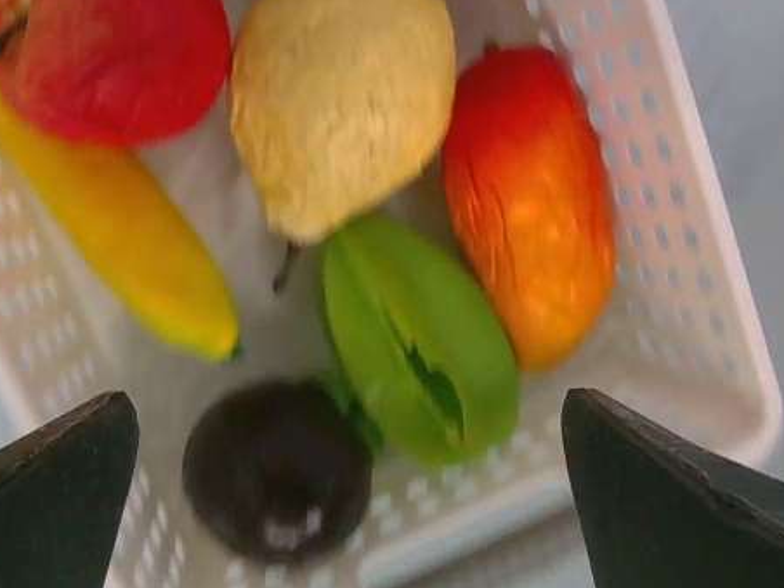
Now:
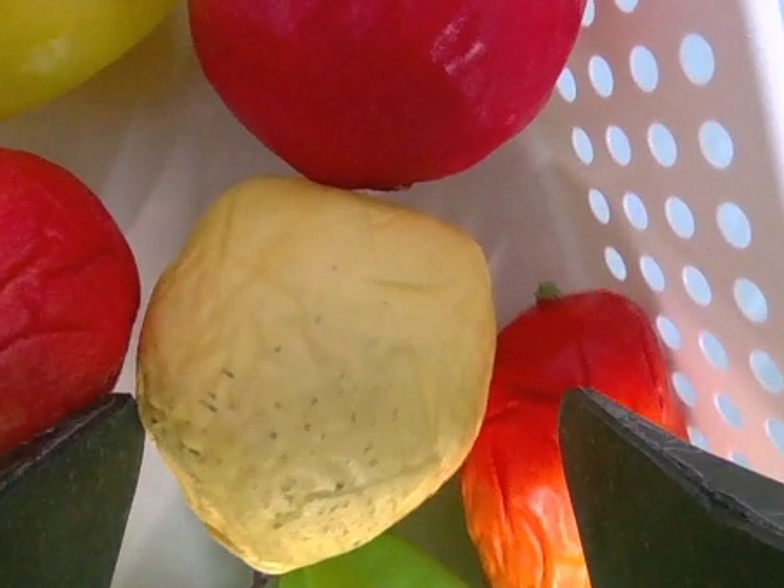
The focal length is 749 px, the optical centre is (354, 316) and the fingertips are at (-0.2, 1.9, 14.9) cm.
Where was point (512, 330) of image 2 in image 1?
[469, 72]
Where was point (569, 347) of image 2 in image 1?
[506, 71]
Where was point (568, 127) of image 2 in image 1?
out of view
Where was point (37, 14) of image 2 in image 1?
out of view
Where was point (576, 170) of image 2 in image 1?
out of view
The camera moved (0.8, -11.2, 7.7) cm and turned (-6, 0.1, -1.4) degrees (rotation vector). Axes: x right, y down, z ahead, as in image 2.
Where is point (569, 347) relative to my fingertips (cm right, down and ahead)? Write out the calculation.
In image 1: (506, 71)
Lens distortion: small
Without the rotation = (506, 71) rotated by (6, -0.1, 1.4) degrees = (518, -15)
Disparity in y = -15 − 347 = -362 px
Pixels from centre = -15 − 316 = -331 px
Depth = (focal length × move down − pixels from centre × move ahead) / disparity = (749 × (-11.2) − (-331) × 7.7) / (-362) = (-8388.8 − (-2548.7)) / (-362) = -5840.1 / (-362) = 16.1 cm
Right of the camera = (x − centre x) × depth / focal length = (569 − 354) × 16.1 / 749 = 4.6 cm
Down from the camera = (y − centre y) × depth / focal length = (347 − 316) × 16.1 / 749 = 0.7 cm
From the fingertips = (right, down, depth) − fingertips = (4.6, 0.7, 16.1) − (-0.2, 1.9, 14.9) = (4.8, -1.2, 1.2) cm
Between the fingers? no
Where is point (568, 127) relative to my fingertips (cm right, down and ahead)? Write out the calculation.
In image 1: out of view, so can't triangulate
Depth by eye ≈ 17.4 cm
Right of the camera = (x − centre x) × depth / focal length = (568 − 354) × 17.4 / 749 = 5.0 cm
Down from the camera = (y − centre y) × depth / focal length = (127 − 316) × 17.4 / 749 = -4.4 cm
From the fingertips = (right, down, depth) − fingertips = (5.0, -4.4, 17.4) − (-0.2, 1.9, 14.9) = (5.2, -6.3, 2.5) cm
Between the fingers? no
